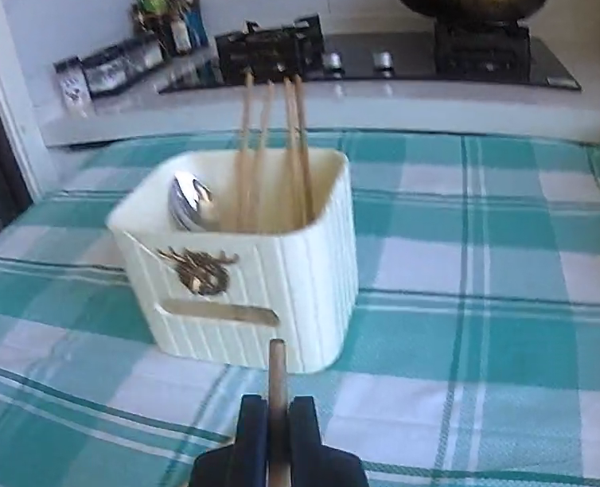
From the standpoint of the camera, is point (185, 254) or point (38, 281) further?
point (38, 281)

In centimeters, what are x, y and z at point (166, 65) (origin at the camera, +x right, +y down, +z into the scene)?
(-31.7, -43.6, 110.3)

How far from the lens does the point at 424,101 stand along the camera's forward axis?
654mm

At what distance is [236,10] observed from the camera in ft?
3.963

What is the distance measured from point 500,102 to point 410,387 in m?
0.468

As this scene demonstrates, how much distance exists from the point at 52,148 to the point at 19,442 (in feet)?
2.445

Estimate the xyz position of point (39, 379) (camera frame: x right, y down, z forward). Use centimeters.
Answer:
(-22.8, 11.7, 37.3)

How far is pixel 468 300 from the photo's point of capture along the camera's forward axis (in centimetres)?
39.5

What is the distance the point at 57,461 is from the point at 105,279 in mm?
224

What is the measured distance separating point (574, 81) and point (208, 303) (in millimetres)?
688

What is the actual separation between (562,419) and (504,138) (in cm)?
45.4

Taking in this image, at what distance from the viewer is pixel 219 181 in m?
0.417

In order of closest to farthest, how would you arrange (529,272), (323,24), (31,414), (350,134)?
(31,414) → (529,272) → (350,134) → (323,24)

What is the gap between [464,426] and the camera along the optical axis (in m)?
0.295

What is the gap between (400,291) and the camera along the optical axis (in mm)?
416

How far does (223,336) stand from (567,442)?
255 mm

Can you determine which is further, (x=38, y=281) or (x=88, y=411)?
(x=38, y=281)

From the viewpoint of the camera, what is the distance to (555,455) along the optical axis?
262 mm

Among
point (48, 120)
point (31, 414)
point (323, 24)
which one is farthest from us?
point (323, 24)

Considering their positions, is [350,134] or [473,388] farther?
[350,134]

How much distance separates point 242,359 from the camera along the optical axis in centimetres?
35.9

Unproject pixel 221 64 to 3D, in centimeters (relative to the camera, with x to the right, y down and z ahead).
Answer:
(-15.6, -36.8, 94.7)

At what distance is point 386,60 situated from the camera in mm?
769
